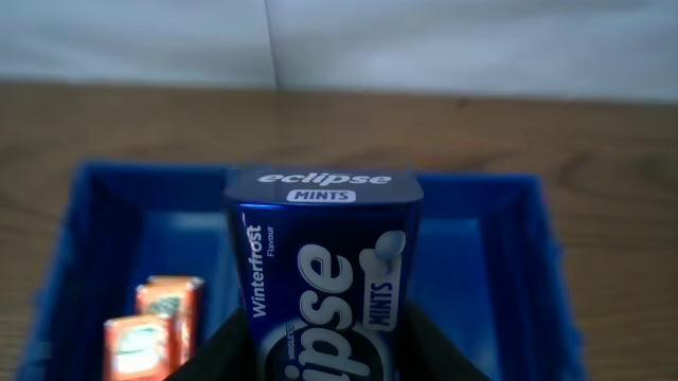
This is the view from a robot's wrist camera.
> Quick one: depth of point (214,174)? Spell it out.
Twenty-two centimetres.
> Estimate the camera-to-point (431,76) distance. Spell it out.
Thirty centimetres.
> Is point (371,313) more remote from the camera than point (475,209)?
Nope.
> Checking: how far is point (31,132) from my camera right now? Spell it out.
Thirty-one centimetres.
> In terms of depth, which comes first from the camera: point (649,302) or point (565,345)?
Point (565,345).
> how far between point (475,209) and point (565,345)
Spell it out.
Eleven centimetres.
